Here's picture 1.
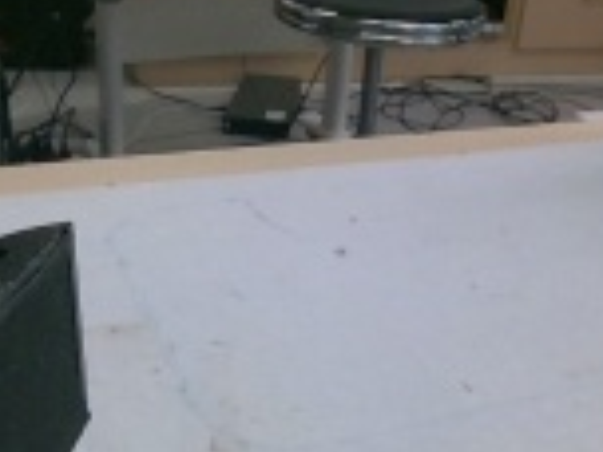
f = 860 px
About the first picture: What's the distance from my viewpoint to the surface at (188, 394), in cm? 27.8
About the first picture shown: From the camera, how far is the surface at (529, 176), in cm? 46.7
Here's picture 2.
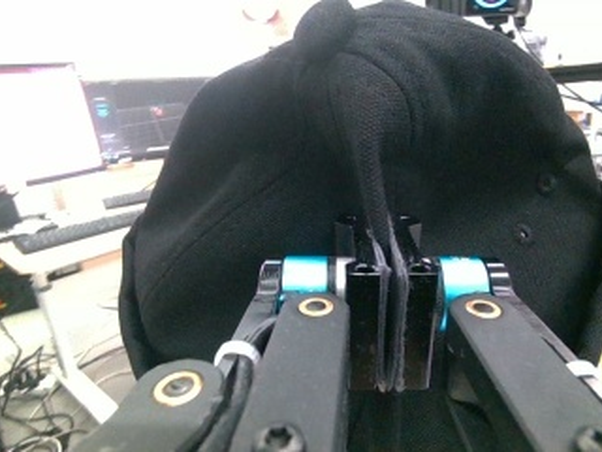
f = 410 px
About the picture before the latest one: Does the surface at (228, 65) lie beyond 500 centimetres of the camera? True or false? False
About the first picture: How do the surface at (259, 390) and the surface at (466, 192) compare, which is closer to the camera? surface at (259, 390)
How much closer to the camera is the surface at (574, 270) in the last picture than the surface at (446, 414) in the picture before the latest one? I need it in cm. 15.5
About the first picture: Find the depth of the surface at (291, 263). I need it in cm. 36.2
